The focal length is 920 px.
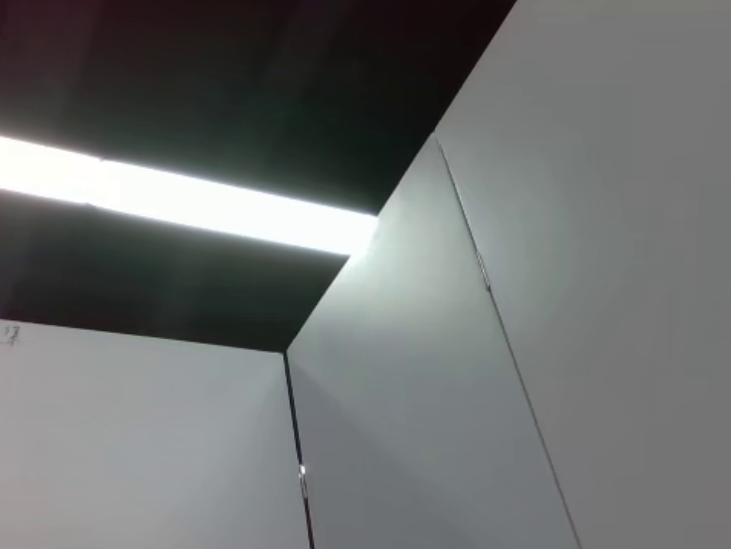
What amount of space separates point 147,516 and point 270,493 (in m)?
0.15

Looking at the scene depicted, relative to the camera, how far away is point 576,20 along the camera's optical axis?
2.578ft

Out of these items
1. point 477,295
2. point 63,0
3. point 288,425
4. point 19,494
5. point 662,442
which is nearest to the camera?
point 662,442

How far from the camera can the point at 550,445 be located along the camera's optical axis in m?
0.71

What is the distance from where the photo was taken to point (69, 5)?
2579mm

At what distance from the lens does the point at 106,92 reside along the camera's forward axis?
2876 mm

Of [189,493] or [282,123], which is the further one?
[282,123]

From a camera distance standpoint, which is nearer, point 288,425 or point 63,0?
point 288,425

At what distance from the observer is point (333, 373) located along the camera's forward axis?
1104mm

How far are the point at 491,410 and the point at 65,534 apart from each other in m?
0.46

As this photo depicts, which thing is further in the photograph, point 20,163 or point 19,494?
point 20,163

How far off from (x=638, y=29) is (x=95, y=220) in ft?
9.11

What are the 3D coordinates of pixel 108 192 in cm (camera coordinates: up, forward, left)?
(26.9, 303.3, 84.3)

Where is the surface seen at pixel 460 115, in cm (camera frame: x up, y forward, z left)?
(16.2, 94.4, -9.7)

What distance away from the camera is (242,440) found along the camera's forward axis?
1.11 metres

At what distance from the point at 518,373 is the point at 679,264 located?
187mm

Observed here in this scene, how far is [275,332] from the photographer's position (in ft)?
12.93

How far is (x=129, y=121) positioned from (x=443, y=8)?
1.07 metres

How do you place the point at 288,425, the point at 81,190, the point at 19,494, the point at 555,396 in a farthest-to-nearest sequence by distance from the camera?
the point at 81,190
the point at 288,425
the point at 19,494
the point at 555,396

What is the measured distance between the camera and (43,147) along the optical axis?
283.9cm

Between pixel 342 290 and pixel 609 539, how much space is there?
55.1cm

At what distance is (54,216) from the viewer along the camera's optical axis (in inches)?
125.64

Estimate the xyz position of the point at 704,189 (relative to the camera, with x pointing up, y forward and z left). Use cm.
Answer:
(5.6, 61.5, -22.2)
